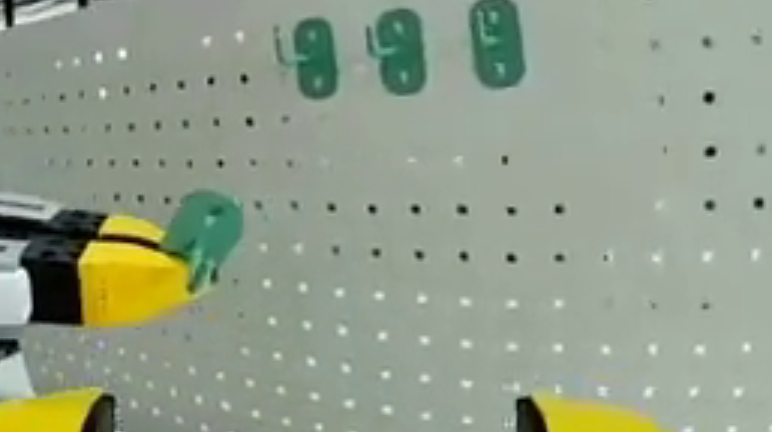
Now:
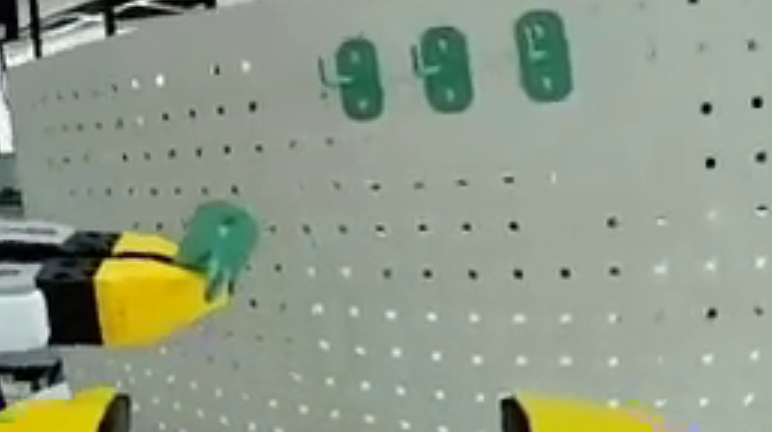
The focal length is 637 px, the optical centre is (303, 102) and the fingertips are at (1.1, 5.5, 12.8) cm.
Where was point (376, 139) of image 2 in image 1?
[330, 118]
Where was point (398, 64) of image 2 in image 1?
[353, 45]
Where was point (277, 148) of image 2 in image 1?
[234, 124]
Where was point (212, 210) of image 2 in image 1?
[199, 201]
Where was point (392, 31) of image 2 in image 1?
[350, 12]
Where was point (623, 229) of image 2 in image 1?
[569, 216]
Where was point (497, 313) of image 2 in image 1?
[443, 295]
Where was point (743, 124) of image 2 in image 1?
[695, 118]
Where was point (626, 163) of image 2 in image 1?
[575, 151]
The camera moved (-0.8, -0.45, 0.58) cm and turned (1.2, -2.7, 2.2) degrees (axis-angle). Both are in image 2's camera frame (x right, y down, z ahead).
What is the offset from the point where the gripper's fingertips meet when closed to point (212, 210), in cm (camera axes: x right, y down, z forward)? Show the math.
In image 1: (199, 201)
Lens distortion: too large to triangulate
Depth by eye ≈ 22.7 cm
Right of the camera = (x - centre x) × depth / focal length = (212 - 303) × 22.7 / 637 = -3.2 cm
Down from the camera = (y - centre y) × depth / focal length = (210 - 102) × 22.7 / 637 = 3.8 cm
From the fingertips = (right, down, depth) - fingertips = (-3.2, 3.8, 22.7) - (1.1, 5.5, 12.8) = (-4.3, -1.7, 9.9) cm
Between the fingers? no
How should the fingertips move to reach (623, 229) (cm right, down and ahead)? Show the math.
In image 1: (569, 216)
Lens distortion: too large to triangulate
Depth by eye ≈ 28.0 cm
Right of the camera ≈ 15.7 cm
Down from the camera ≈ 6.2 cm
From the fingertips = (right, down, depth) - fingertips = (15.7, 6.2, 28.0) - (1.1, 5.5, 12.8) = (14.6, 0.7, 15.2) cm
Between the fingers? no
